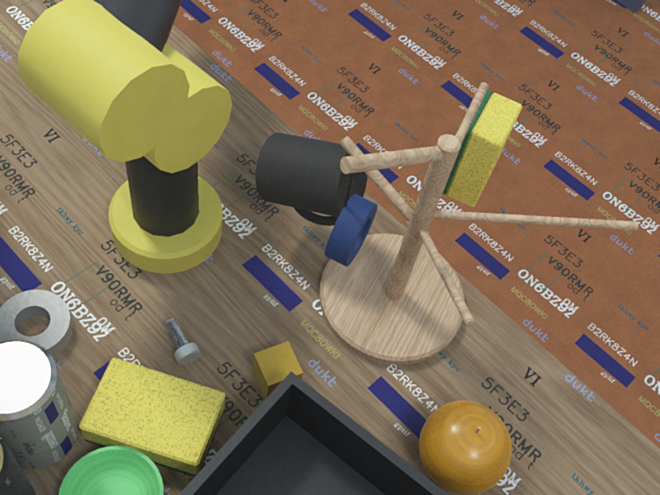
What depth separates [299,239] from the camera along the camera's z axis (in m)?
0.846

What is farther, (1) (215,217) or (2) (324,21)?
(2) (324,21)

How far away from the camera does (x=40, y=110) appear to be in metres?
0.898

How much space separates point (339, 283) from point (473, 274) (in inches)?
48.30

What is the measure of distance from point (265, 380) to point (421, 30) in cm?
192.9

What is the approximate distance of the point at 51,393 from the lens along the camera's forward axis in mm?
601

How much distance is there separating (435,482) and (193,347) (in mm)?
249

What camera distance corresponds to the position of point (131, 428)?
2.227 feet

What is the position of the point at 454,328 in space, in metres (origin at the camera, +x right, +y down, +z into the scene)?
(0.124, 0.081, 0.793)

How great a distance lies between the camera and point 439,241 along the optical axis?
6.641 feet

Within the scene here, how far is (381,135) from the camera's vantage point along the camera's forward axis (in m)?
2.196

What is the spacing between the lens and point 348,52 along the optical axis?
2360 millimetres

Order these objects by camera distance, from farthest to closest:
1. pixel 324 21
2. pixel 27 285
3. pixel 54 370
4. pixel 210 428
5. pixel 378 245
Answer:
pixel 324 21
pixel 378 245
pixel 27 285
pixel 210 428
pixel 54 370

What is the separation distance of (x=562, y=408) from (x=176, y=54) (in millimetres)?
486

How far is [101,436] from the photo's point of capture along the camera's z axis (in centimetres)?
67.7

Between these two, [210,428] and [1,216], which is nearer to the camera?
[210,428]

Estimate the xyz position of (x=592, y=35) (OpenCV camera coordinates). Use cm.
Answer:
(83.3, -67.1, 253.4)
